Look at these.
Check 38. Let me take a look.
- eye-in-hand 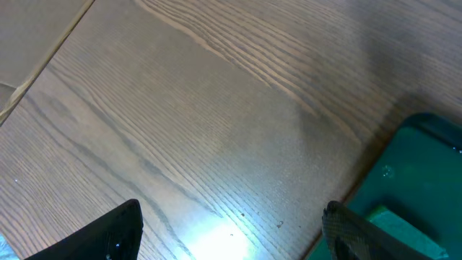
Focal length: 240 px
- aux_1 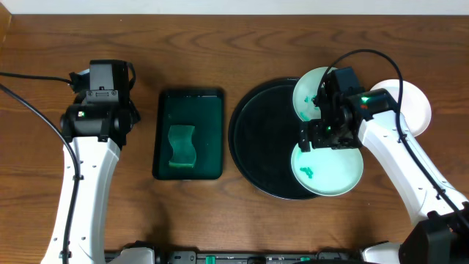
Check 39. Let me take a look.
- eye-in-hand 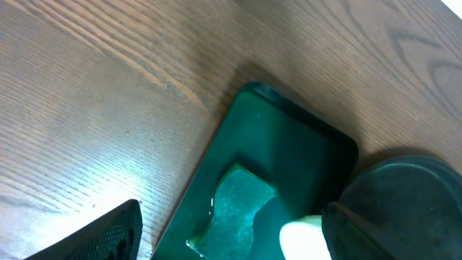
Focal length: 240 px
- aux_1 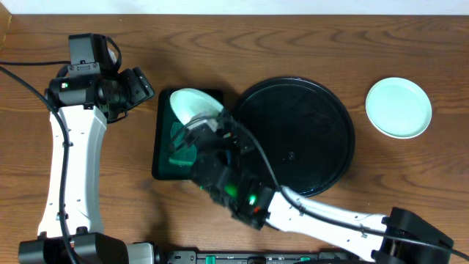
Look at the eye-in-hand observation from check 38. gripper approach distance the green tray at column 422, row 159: 6.2 inches.
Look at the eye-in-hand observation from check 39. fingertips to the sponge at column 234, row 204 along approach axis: 5.7 inches.
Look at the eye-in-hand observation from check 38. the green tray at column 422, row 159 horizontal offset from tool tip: Right: 8.7 inches.
